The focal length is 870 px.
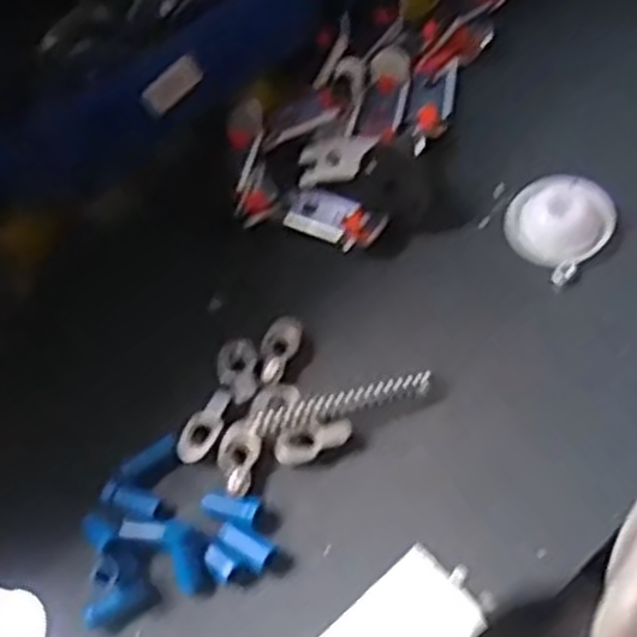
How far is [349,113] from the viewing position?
1.545ft

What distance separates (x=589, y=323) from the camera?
394 mm

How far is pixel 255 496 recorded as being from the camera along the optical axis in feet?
1.247

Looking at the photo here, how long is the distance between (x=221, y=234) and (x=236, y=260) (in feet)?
0.062

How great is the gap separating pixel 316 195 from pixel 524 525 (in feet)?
0.656

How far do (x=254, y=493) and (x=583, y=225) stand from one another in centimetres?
20.0

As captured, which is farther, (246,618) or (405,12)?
(405,12)

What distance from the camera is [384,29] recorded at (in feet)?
1.628

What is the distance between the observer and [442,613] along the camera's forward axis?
344 mm

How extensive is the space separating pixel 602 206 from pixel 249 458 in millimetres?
209

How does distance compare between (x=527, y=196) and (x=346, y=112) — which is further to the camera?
(x=346, y=112)

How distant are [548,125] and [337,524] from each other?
23.9 centimetres

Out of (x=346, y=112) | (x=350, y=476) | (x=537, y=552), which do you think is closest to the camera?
(x=537, y=552)

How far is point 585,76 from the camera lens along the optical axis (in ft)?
1.537

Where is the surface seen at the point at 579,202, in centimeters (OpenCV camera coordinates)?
(12.8, -5.7, 41.5)

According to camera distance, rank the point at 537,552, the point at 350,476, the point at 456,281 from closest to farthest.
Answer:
1. the point at 537,552
2. the point at 350,476
3. the point at 456,281

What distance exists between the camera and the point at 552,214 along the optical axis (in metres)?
0.412

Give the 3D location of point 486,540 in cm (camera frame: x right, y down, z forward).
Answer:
(6.9, 9.2, 35.2)

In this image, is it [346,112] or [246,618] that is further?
[346,112]

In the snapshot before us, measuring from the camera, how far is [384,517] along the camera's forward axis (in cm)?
36.8

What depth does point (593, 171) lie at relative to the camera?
0.437m

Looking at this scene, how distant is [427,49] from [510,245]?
13.6 centimetres

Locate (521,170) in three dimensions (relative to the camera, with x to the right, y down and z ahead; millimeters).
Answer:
(106, -77, 446)
